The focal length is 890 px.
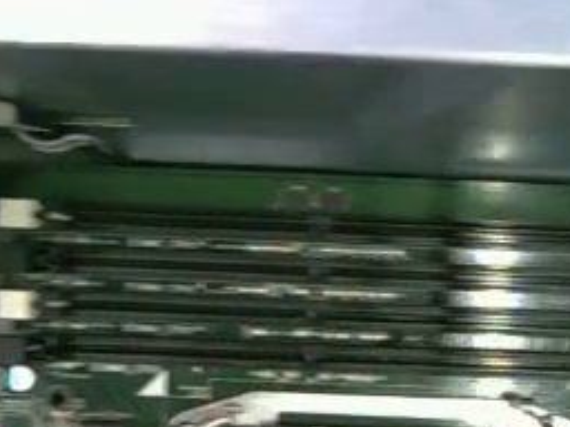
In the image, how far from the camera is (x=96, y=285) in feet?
0.673

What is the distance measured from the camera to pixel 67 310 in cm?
20.3

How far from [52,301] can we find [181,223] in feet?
0.117

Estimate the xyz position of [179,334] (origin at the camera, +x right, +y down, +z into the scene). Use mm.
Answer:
(-25, 29, 209)

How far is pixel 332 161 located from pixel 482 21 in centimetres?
13.5

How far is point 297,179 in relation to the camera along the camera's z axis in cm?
20.8

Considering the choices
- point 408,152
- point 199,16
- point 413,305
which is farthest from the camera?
point 413,305

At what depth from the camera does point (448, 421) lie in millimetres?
215

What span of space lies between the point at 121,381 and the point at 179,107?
0.248ft

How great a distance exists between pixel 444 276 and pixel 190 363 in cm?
6.4

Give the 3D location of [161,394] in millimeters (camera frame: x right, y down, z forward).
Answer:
(-30, 43, 208)

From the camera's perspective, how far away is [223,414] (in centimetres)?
20.9

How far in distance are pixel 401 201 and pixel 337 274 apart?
2.3 cm

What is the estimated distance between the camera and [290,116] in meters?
0.165

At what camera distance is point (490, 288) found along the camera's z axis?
0.219 metres

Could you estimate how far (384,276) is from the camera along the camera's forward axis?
0.216m

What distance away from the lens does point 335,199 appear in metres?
0.216

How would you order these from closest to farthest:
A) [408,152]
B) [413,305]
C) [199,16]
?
[199,16] → [408,152] → [413,305]

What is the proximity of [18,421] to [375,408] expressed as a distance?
8.6cm

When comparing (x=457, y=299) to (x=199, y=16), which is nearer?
(x=199, y=16)

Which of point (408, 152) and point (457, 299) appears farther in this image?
point (457, 299)

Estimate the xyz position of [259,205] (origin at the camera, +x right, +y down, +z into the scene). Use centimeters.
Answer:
(-0.6, -0.2, 21.3)
